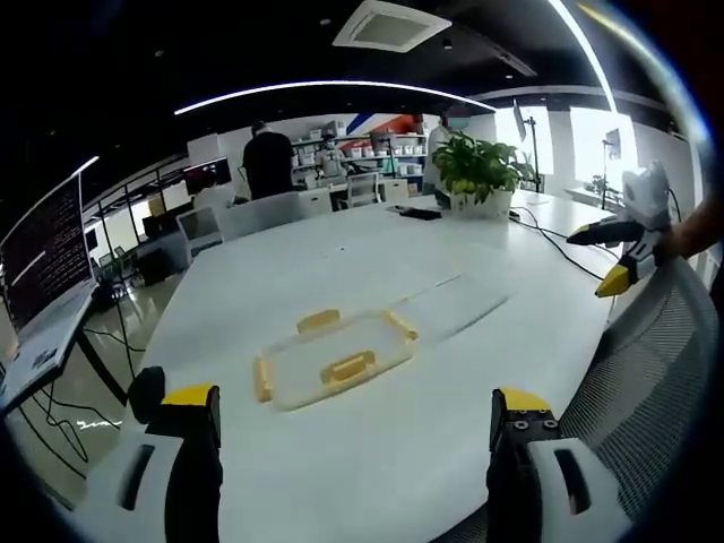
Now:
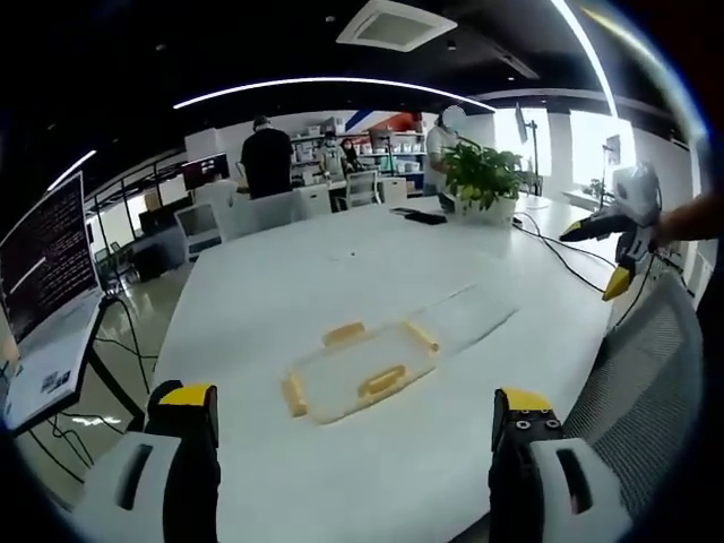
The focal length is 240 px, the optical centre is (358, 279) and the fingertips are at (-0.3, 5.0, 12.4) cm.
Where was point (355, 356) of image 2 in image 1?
[329, 344]
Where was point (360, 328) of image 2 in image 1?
[335, 315]
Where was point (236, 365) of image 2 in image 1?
[215, 354]
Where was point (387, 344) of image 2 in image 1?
[364, 332]
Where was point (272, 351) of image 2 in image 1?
[249, 339]
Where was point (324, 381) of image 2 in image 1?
[293, 368]
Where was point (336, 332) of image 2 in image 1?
[310, 318]
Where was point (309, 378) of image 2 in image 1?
[278, 364]
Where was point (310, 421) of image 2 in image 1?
[274, 407]
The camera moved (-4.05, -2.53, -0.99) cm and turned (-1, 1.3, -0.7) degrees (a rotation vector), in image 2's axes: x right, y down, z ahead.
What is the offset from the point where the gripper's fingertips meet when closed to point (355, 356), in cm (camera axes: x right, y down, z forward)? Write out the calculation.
Match in image 1: (329, 344)
Lens distortion: small
With the camera's turn undone = (329, 344) rotated by (1, -1.3, 0.7) degrees = (323, 339)
Shift in x = 323 − 355 = -32 px
Pixels from centre = 323 − 358 = -35 px
Depth = (focal length × move right − pixels from centre × move ahead) ÷ shift = (240 × (-4.05) − (-35) × (-0.99)) ÷ (-32) = (-972 − 34.65) ÷ (-32) = -1006.65 ÷ (-32) = 31.5 cm
Right of the camera ≈ -0.4 cm
Down from the camera ≈ 10.5 cm
Offset = (right, down, depth) − fingertips = (-0.4, 10.5, 31.5) − (-0.3, 5.0, 12.4) = (-0.1, 5.5, 19.1) cm
Is that point where the fingertips would close? no
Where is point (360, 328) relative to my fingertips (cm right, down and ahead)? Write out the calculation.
Match in image 1: (335, 315)
Lens distortion: small
With the camera's turn undone = (335, 315) rotated by (1, -1.3, 0.7) degrees = (329, 310)
Shift in x = 329 − 360 = -31 px
Pixels from centre = 329 − 358 = -29 px
Depth = (focal length × move right − pixels from centre × move ahead) ÷ shift = (240 × (-4.05) − (-29) × (-0.99)) ÷ (-31) = (-972 − 28.71) ÷ (-31) = -1000.71 ÷ (-31) = 32.3 cm
Right of the camera = (x − centre x) × depth ÷ focal length = (360 − 358) × 32.3 ÷ 240 = 0.3 cm
Down from the camera = (y − centre y) × depth ÷ focal length = (328 − 279) × 32.3 ÷ 240 = 6.6 cm
Offset = (right, down, depth) − fingertips = (0.3, 6.6, 32.3) − (-0.3, 5.0, 12.4) = (0.6, 1.6, 19.9) cm
Is that point where the fingertips would close? no
